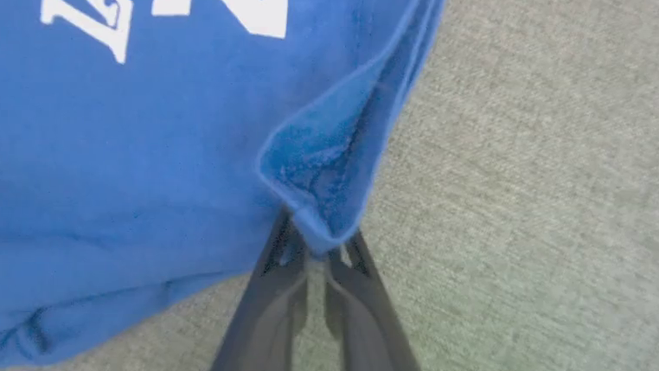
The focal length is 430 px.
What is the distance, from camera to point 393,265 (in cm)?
10.2

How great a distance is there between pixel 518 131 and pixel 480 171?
0.046ft

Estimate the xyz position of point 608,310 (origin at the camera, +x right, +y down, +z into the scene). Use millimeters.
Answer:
(65, 29, 104)

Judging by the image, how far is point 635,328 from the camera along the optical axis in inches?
4.10

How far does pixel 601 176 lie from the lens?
10.7cm

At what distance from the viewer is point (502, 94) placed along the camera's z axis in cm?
10.7

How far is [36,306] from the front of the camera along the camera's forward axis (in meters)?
0.094

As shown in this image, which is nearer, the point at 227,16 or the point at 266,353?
the point at 266,353

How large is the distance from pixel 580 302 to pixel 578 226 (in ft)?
0.058

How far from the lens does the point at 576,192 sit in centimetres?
10.6

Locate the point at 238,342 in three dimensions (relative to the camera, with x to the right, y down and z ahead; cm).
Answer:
(-1.4, 2.4, 6.5)

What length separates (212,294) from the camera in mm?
98

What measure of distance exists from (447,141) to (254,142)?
1.82 inches

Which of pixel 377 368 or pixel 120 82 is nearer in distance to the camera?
pixel 377 368

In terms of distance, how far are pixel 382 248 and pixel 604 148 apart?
0.060 m

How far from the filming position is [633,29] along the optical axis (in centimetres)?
11.2

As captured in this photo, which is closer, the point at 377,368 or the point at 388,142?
the point at 377,368

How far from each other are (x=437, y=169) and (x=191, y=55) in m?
0.064

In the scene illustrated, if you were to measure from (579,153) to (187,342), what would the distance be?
10.4 centimetres

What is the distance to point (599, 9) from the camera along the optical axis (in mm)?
112

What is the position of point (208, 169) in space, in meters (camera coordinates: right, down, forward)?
(-0.028, -0.004, 0.096)
